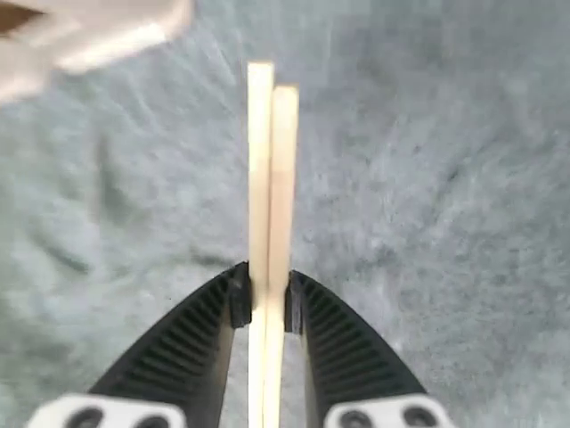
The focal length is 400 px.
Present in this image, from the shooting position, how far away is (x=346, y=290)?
0.217 m

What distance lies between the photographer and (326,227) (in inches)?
8.13

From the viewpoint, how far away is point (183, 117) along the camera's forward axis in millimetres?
194

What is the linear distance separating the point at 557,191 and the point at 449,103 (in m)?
0.068

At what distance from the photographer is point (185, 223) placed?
8.34 inches

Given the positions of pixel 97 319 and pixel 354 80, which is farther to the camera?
pixel 97 319

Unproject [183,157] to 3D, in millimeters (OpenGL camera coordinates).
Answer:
(-55, 28, -200)

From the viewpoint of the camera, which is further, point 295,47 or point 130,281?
point 130,281

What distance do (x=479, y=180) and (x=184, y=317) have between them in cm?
15.4

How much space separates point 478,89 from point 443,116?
18 mm

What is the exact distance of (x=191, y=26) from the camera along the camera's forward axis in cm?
18.0

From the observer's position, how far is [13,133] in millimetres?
205

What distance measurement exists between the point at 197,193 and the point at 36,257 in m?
0.103

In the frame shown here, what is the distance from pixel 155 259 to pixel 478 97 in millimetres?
181

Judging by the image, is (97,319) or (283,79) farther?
(97,319)

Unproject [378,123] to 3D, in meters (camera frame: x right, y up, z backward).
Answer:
(0.040, 0.043, -0.188)

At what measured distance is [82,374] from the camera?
0.248m

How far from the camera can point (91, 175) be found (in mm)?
208

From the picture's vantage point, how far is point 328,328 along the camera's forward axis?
0.337 ft

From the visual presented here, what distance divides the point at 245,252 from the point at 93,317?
3.99 inches

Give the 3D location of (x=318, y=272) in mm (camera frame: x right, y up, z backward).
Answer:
(14, -31, -215)
